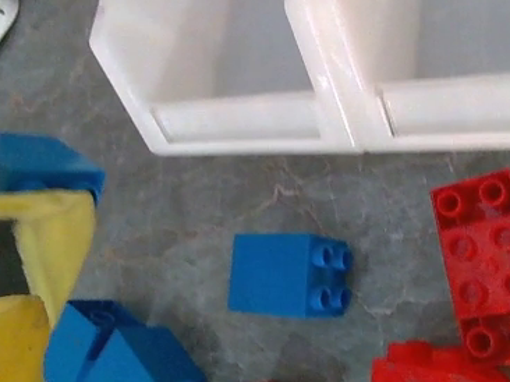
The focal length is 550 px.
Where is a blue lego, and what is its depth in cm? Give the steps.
Location: (283, 275)
Edge pixels: (230, 276), (346, 276)
Size in pixels = 346 - 230 = 116 px
Actual size ≈ 4.8 cm
Depth = focal length · actual size / size in pixels = 550 · 4.8 / 116 = 22.8 cm
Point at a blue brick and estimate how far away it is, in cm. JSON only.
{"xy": [144, 381], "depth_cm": 23.5}
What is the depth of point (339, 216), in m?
0.247
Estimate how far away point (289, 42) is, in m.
0.289
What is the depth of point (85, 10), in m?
0.407
